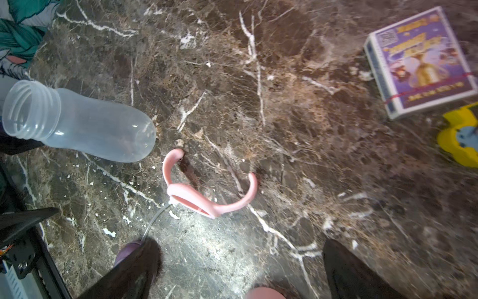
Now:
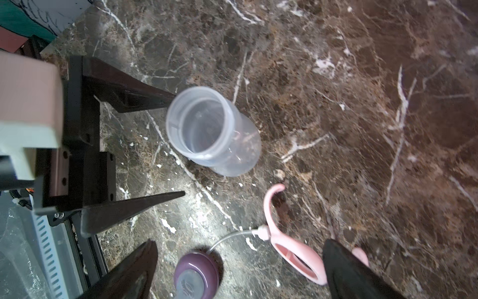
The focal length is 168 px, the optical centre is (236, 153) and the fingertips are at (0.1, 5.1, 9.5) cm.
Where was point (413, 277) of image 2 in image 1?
[305, 177]
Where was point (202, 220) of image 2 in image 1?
[132, 214]
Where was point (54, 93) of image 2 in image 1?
out of view
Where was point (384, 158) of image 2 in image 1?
[250, 89]
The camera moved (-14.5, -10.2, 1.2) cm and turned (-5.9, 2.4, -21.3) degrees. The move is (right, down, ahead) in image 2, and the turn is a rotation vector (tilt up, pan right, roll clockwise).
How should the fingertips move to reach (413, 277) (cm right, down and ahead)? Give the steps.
Match in image 1: (305, 177)
Lens distortion: small
With the camera's turn undone = (305, 177) rotated by (5.9, -2.4, 21.3) degrees = (286, 181)
Shift in x = 286 - 413 = -127 px
Pixels from centre = 286 - 236 = 50 px
Depth = (focal length · move right - pixels from centre · move ahead) / shift = (168 · (-14.5) - 50 · 1.2) / (-127) = (-2436 - 60) / (-127) = -2496 / (-127) = 19.7 cm
Right of the camera ≈ 20.9 cm
Down from the camera ≈ 13.6 cm
Offset = (right, down, depth) - fingertips = (20.9, 13.6, 19.7) - (0.1, 5.1, 9.5) = (20.8, 8.5, 10.2) cm
Would closing now pinch that exact spot? no
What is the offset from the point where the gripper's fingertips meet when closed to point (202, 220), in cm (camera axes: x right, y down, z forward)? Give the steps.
Match in image 1: (132, 214)
Lens distortion: small
With the camera's turn undone = (132, 214) rotated by (5.9, -2.4, 21.3) degrees = (112, 154)
Shift in x = 112 - 202 = -90 px
Pixels from centre = 112 - 236 = -124 px
Depth = (focal length · move right - pixels from centre · move ahead) / shift = (168 · (-14.5) - (-124) · 1.2) / (-90) = (-2436 - (-148.8)) / (-90) = -2287.2 / (-90) = 25.4 cm
Right of the camera ≈ -5.2 cm
Down from the camera ≈ 9.5 cm
Offset = (right, down, depth) - fingertips = (-5.2, 9.5, 25.4) - (0.1, 5.1, 9.5) = (-5.3, 4.4, 15.9) cm
Would closing now pinch that exact spot? no
